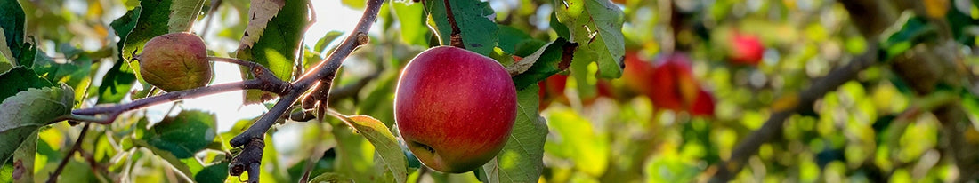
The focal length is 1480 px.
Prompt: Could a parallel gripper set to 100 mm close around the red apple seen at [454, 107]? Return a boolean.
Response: true

